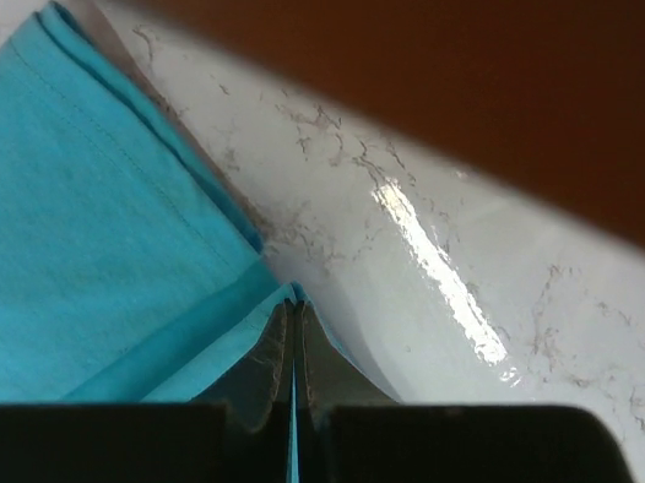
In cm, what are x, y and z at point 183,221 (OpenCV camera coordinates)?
(-5.1, -0.7, 17.4)

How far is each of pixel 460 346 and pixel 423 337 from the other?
1.5 centimetres

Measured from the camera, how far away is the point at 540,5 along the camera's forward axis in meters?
0.163

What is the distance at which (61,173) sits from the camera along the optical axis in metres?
0.170

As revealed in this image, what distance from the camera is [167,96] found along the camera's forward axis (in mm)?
167

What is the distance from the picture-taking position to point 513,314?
18.7cm

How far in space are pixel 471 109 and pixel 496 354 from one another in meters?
0.094

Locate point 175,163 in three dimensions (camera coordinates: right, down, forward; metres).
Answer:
(-0.052, -0.028, 0.169)

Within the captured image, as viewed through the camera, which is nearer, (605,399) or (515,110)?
(515,110)

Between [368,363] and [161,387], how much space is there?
0.083 meters

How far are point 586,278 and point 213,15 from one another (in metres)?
0.166

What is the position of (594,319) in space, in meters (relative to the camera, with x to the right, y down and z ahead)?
(0.104, 0.030, 0.187)

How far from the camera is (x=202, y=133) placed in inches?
6.69

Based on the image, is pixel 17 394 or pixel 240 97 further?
pixel 17 394

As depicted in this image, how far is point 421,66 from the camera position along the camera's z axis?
16.6 cm

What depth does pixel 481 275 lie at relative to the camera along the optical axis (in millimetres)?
183

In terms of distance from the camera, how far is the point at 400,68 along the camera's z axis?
166 millimetres

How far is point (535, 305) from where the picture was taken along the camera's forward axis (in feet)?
0.610

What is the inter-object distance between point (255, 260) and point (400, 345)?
0.066 meters
